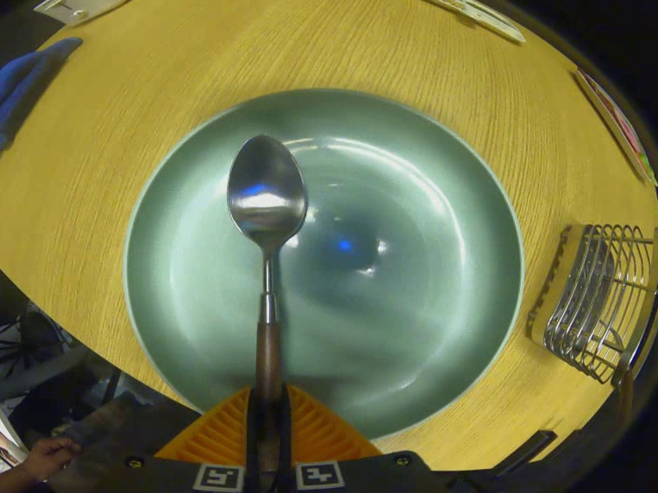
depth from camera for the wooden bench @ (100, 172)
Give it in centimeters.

15.3 centimeters

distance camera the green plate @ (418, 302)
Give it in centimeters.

15.2 centimeters

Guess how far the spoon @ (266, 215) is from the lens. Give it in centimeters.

13.8 centimeters

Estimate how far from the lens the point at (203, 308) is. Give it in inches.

5.7 inches

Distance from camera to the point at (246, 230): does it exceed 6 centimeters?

Yes

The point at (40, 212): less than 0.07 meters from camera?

No

